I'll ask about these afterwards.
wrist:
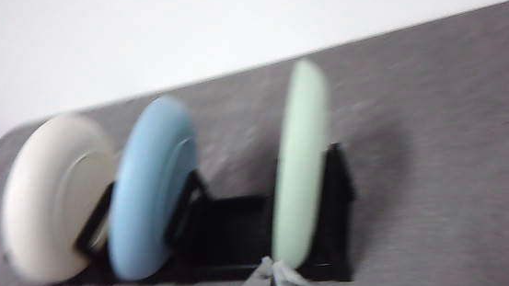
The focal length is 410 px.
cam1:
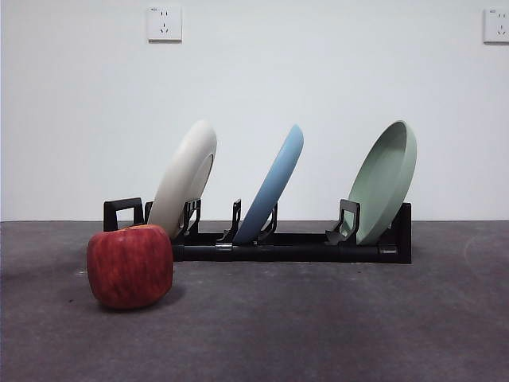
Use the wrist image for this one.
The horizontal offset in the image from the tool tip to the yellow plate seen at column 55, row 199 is 22.7 centimeters left.
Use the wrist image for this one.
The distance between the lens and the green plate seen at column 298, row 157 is 29.8 centimeters.
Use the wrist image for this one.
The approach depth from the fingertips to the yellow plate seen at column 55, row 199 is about 29.0 centimeters.
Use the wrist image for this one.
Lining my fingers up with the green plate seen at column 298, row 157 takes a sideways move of 1.9 centimeters right.
